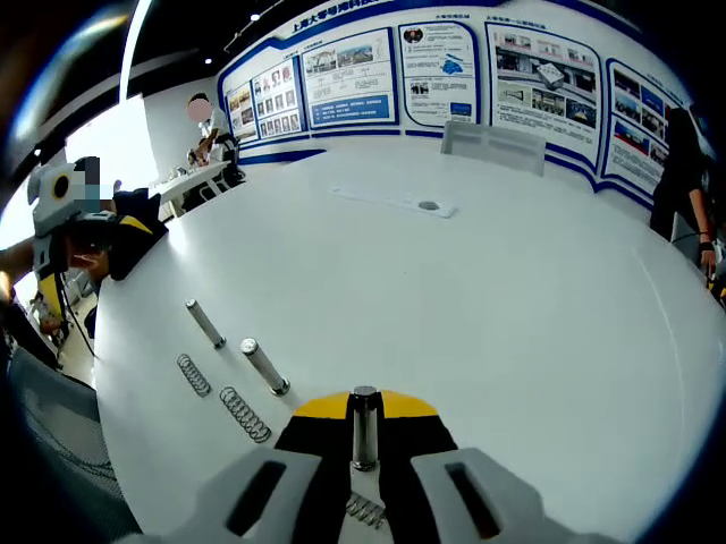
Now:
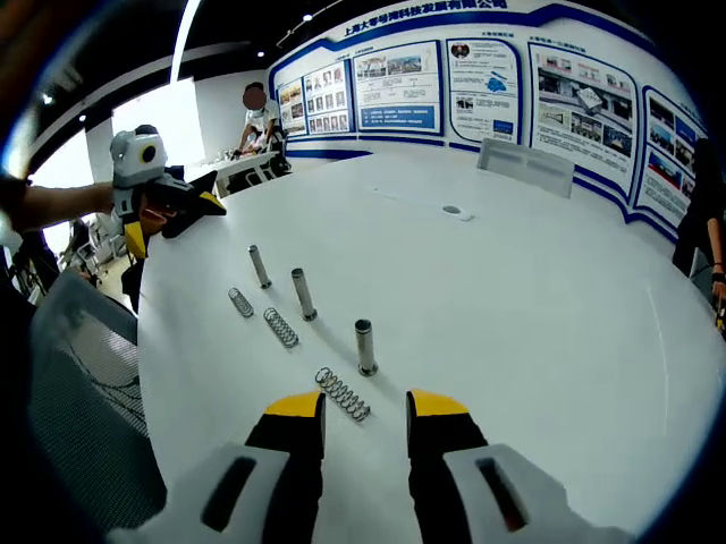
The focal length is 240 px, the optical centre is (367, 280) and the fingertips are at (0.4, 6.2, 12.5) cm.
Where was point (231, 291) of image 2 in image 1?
[179, 358]
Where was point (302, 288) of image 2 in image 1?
[259, 358]
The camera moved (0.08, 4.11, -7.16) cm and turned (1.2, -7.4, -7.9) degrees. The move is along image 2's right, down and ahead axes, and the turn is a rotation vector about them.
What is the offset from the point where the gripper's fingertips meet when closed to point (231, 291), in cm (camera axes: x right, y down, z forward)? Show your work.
In image 1: (179, 358)
Lens distortion: too large to triangulate
Depth ≈ 26.7 cm
Right of the camera ≈ -17.0 cm
Down from the camera ≈ 1.4 cm
From the fingertips = (right, down, depth) − fingertips = (-17.0, 1.4, 26.7) − (0.4, 6.2, 12.5) = (-17.4, -4.8, 14.2) cm
If I closed now, would that point be between the fingertips? no
